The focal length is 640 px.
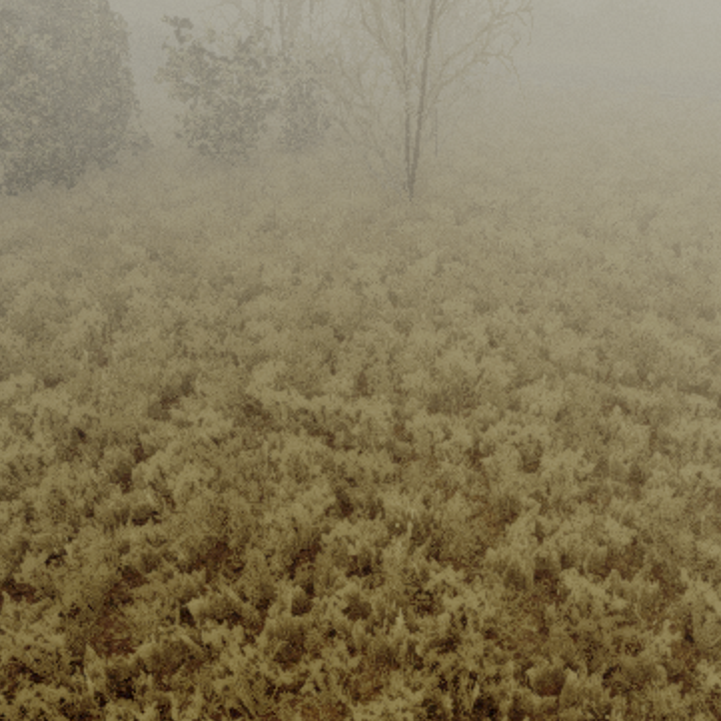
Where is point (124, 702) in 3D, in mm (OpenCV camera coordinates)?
(-1738, 2541, 4606)

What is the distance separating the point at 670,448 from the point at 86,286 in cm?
1040

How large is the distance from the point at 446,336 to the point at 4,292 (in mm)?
8198

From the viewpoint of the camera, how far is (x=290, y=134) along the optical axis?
2136 cm

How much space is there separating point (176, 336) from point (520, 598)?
7006 millimetres

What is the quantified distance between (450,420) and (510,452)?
0.95 meters

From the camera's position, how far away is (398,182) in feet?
51.1

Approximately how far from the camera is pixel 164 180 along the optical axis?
62.2 ft

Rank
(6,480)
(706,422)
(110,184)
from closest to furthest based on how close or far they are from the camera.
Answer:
(706,422) → (6,480) → (110,184)

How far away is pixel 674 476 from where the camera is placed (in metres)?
6.57

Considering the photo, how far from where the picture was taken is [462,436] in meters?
7.23

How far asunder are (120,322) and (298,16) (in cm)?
1323

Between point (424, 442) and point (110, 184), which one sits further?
point (110, 184)

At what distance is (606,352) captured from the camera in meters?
9.24

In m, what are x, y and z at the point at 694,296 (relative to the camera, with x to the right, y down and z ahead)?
(5.23, -0.97, 9.84)

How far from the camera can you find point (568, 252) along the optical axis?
1183 cm

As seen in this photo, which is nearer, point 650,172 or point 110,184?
point 650,172

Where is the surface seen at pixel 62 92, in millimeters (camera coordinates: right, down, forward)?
(-8355, -7448, 19627)

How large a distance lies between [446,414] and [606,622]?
13.3 feet

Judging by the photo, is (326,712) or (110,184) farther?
(110,184)

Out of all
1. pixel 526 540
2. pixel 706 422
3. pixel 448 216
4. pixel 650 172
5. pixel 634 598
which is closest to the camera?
pixel 634 598

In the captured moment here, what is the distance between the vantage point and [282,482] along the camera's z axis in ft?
22.6

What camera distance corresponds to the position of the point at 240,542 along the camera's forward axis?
6216 mm
